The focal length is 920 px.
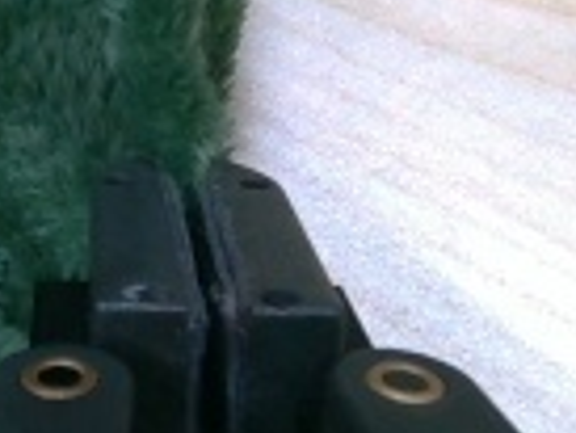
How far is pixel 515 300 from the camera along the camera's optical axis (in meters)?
0.132

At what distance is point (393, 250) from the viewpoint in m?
0.133

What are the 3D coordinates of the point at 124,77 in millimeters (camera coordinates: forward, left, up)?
(100, 18, 15)

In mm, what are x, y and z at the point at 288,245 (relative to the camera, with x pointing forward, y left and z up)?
(84, 0, -3)

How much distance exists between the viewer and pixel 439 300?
131 millimetres

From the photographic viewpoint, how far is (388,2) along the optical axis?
0.484 ft

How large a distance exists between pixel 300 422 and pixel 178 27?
4.5cm

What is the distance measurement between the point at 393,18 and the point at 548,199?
35 mm

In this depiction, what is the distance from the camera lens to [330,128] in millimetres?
140

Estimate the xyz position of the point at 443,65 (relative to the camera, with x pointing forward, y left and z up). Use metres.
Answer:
(0.144, -0.022, 0.023)

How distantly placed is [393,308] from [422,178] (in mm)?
20

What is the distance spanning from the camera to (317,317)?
0.075 m

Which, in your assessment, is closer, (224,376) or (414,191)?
(224,376)

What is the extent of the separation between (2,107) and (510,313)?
0.072 metres

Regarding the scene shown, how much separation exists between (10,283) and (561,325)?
0.237 feet

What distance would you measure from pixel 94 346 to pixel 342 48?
0.273 ft

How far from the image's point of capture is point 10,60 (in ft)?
0.360

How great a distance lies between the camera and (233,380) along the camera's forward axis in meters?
0.076

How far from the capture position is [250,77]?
142mm

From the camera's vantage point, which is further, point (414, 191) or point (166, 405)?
point (414, 191)
